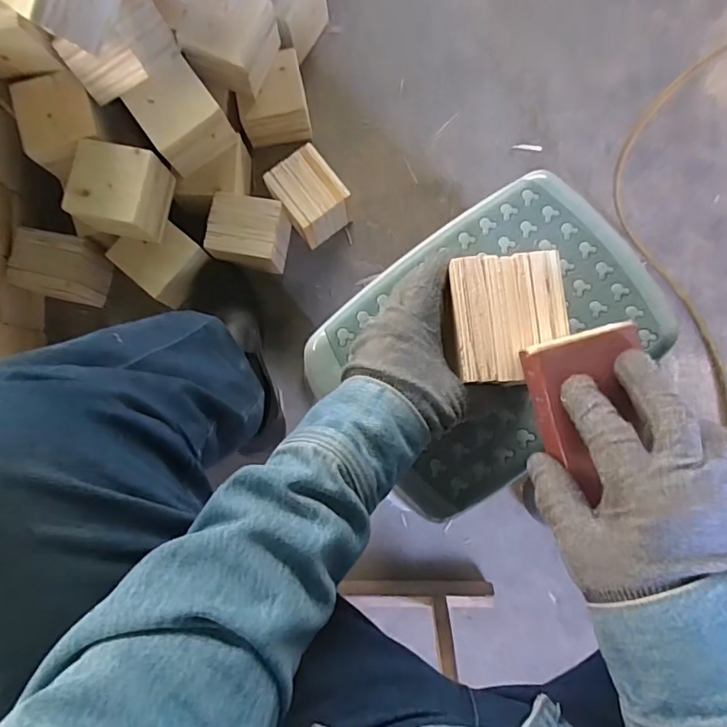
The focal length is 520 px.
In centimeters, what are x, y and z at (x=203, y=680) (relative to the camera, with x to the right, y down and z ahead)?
(-7.7, 15.2, 25.1)

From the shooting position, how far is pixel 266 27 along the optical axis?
703 millimetres

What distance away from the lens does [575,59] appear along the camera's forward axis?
0.827 metres

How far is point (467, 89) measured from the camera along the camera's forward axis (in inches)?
31.92

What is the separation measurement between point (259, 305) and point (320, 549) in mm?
543

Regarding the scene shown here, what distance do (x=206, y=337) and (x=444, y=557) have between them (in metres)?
0.444

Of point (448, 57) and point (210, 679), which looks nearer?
point (210, 679)

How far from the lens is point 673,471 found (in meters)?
0.285

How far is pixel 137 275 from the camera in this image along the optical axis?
74.0 centimetres

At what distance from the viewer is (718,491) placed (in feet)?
0.934

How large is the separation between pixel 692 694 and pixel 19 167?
3.085 feet

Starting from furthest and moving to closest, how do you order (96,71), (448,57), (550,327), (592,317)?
1. (448,57)
2. (96,71)
3. (592,317)
4. (550,327)

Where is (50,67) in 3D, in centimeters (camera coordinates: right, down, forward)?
(-40.8, -38.5, 68.3)

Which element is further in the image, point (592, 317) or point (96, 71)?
point (96, 71)

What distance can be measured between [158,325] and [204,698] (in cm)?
41.7

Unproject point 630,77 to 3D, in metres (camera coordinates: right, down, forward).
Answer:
(0.416, -0.446, 0.819)

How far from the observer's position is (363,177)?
806 millimetres

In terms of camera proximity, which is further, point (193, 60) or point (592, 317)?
point (193, 60)

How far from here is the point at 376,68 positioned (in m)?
0.830

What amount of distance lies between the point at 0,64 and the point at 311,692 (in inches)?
31.88

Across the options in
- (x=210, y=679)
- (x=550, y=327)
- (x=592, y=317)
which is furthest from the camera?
(x=592, y=317)

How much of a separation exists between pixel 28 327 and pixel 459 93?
0.750 meters

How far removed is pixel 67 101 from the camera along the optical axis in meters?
0.708
